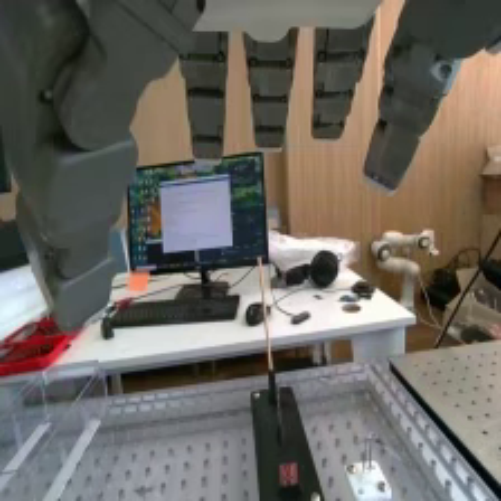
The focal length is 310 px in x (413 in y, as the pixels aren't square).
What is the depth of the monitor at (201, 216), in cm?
122.4
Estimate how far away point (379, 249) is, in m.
2.67
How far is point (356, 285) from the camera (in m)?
1.10
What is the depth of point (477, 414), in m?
0.42
